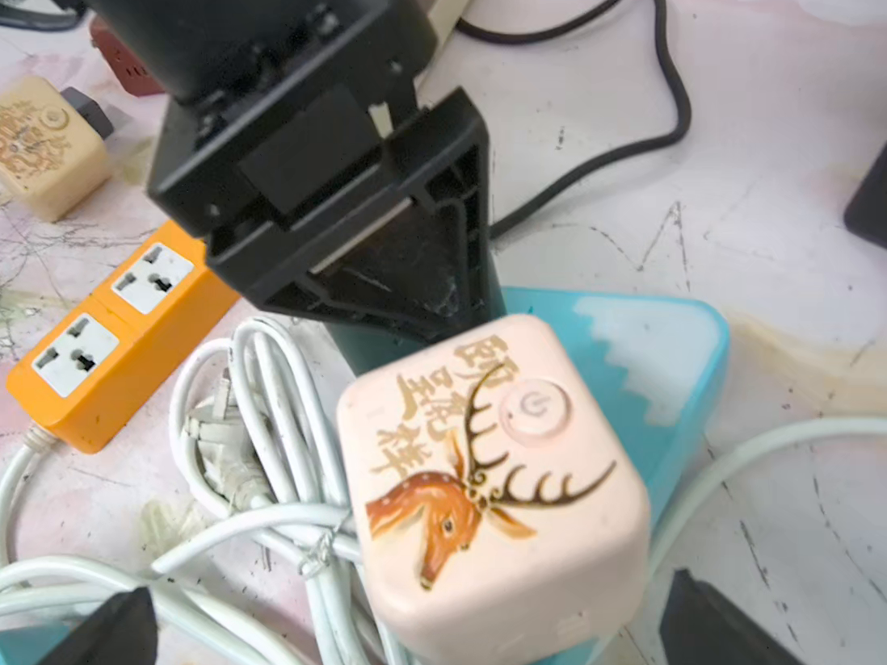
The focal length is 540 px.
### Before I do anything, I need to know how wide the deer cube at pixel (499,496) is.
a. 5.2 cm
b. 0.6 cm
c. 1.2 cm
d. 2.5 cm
a

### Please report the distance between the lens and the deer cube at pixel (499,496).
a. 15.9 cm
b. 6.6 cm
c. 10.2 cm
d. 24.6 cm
c

